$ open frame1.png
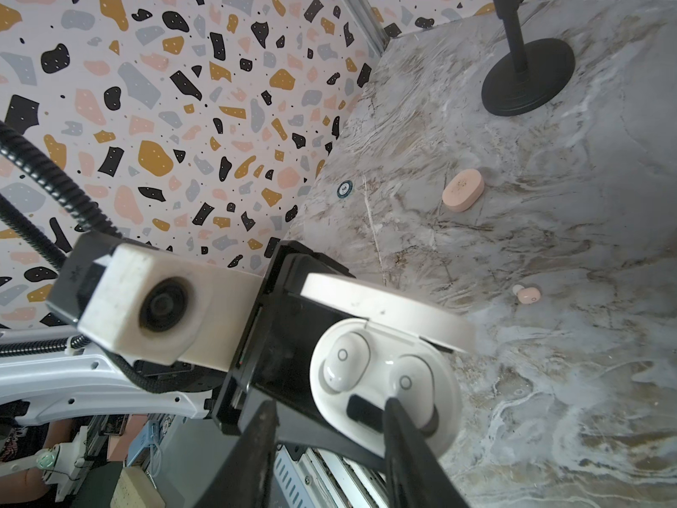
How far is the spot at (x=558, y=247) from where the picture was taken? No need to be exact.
33 cm
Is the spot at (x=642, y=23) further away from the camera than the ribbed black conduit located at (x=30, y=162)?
yep
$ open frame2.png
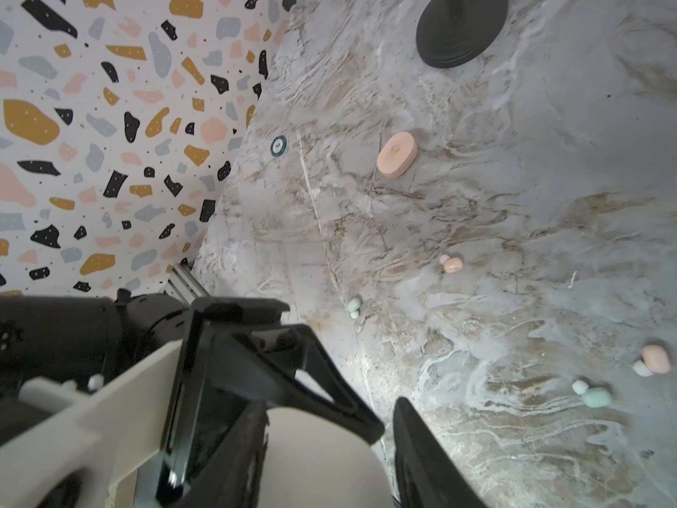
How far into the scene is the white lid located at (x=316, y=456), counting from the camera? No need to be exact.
9 cm
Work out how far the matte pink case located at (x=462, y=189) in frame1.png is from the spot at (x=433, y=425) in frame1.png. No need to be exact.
37 cm
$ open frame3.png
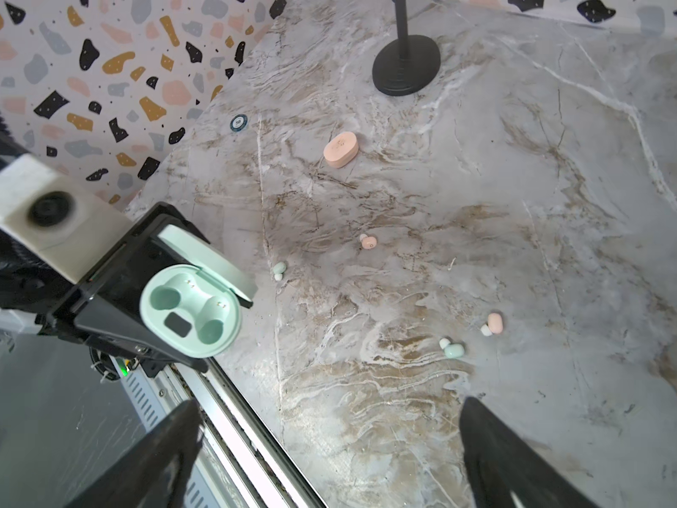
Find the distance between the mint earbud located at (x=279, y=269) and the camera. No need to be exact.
44 cm
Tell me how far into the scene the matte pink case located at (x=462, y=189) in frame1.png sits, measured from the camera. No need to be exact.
41 cm
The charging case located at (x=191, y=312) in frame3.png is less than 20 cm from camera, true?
yep
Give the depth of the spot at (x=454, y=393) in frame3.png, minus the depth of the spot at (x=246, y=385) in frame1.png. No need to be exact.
19 cm
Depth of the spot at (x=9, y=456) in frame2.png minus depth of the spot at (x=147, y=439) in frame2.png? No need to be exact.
-6 cm
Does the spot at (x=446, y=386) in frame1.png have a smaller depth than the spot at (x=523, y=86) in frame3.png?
yep
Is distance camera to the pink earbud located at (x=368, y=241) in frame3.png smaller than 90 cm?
yep
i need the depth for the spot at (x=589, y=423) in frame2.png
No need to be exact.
27 cm
